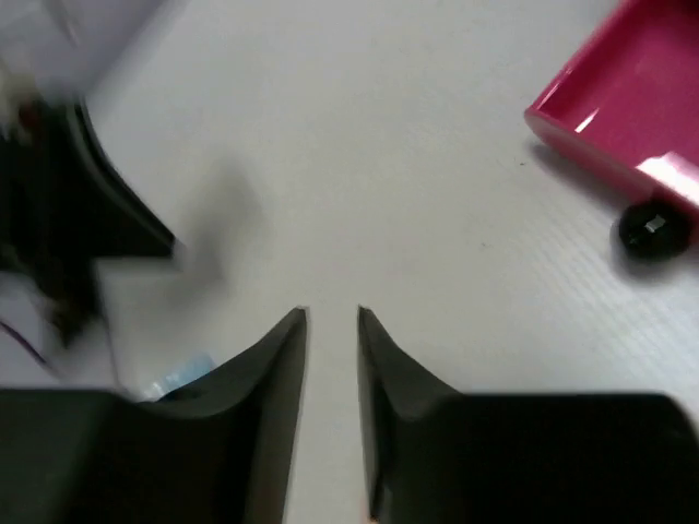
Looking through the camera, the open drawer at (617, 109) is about 0.235 m away.
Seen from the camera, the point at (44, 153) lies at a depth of 0.242 m.
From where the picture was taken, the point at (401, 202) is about 0.296 m away.
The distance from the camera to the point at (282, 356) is 0.102 m.
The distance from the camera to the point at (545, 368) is 0.225 m.
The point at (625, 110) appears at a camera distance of 0.233 m.
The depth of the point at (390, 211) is 0.299 m.
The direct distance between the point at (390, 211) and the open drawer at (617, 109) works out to 0.145 m.
